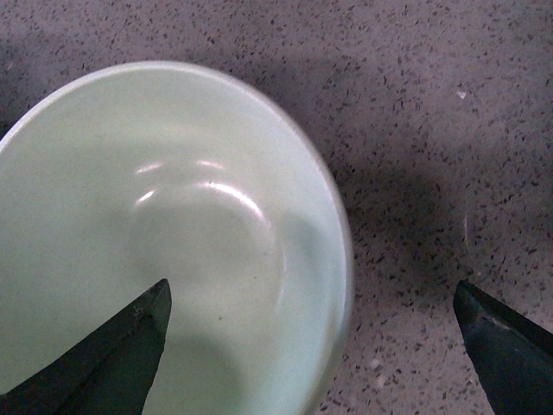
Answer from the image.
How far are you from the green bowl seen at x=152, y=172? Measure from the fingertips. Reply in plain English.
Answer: My estimate: 9.2 cm.
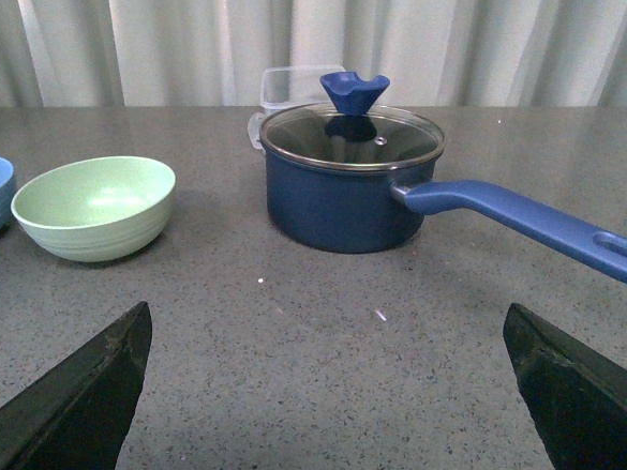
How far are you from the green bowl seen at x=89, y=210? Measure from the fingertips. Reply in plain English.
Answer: My estimate: 38.7 cm.
